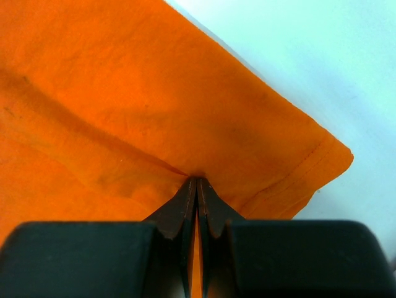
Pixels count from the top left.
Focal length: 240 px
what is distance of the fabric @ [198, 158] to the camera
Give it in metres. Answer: 0.140 metres
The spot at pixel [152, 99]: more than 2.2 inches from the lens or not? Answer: Yes
